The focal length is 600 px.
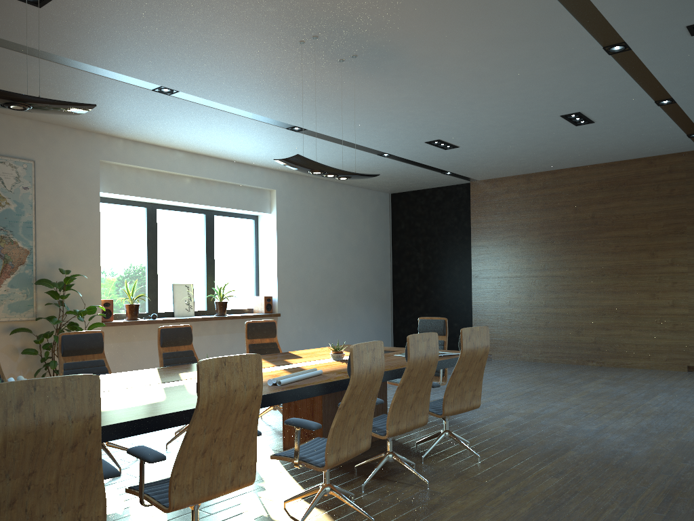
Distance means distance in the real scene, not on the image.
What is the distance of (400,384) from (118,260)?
21.1ft

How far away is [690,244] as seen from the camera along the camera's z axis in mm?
10094

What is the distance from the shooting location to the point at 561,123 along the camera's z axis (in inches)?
327

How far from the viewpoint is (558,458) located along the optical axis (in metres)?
5.07

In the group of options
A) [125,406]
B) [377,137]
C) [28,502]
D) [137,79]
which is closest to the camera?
[28,502]

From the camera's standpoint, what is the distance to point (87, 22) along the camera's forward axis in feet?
16.5

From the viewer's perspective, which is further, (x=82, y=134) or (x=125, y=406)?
(x=82, y=134)

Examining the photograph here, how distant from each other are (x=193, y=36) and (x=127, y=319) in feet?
16.0

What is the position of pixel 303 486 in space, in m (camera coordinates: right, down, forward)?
(-0.32, 1.46, 4.44)

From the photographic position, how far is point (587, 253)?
439 inches

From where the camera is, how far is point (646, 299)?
34.5 feet

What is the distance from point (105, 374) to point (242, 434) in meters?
2.70

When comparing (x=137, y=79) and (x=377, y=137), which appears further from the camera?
(x=377, y=137)

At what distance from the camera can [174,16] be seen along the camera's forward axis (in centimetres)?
494

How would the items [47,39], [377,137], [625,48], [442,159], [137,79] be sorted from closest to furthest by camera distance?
[47,39] < [625,48] < [137,79] < [377,137] < [442,159]

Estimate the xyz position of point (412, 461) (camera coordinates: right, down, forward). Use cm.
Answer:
(52, 138, 479)

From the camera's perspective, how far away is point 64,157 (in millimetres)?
8082

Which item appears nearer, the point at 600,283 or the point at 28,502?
the point at 28,502

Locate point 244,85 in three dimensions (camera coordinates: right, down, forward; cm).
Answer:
(-113, -223, 661)

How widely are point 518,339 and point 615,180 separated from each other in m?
3.49

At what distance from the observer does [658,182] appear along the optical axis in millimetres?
10402

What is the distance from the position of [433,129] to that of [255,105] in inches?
103

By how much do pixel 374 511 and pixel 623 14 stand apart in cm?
445
